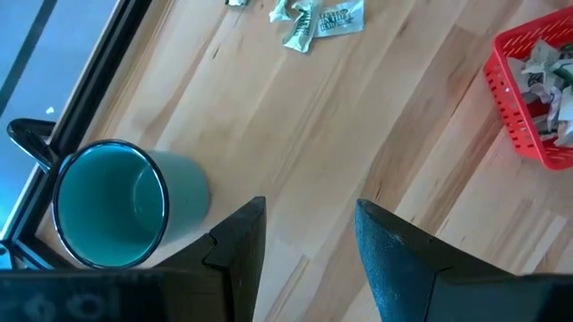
what's the gap in depth from the spot at (493, 48) to the spot at (19, 104)
Measure in centimeters. Say it as you would aloud.
One hundred twenty-three centimetres.
Checking: how far is the spot at (442, 67) from my camera right now, in centimeters? Say it as you would aloud.
Twenty-nine centimetres.
Assess if the spot at (227, 222) is at a larger distance from the camera than the spot at (346, 157).
No.
How far away from the viewer does the spot at (280, 192) sit, in centimeters? Say it as you would aloud.
Thirty-one centimetres.
What is the depth value of the spot at (54, 56), in centimeters? Say it as you would aloud.
One hundred forty-three centimetres.
How much is the distance from the spot at (346, 157) to the spot at (54, 56), in centimeters? Say it as you would aloud.
One hundred seventy-five centimetres.
